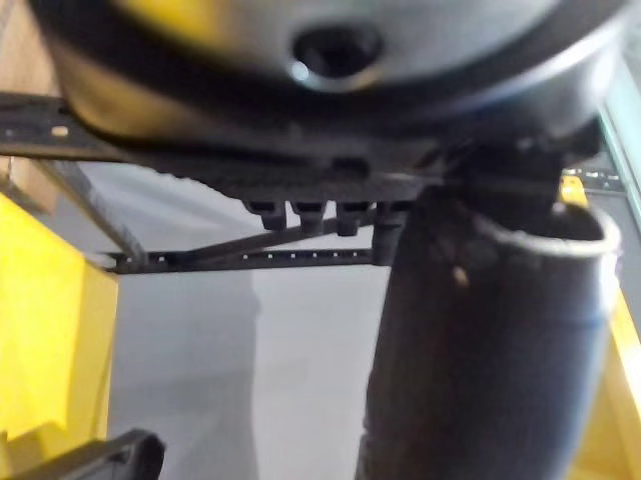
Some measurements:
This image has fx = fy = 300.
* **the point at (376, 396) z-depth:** 7 cm
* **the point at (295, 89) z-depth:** 5 cm
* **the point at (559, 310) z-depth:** 5 cm
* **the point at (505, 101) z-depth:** 5 cm
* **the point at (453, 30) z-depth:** 4 cm
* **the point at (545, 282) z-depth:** 5 cm
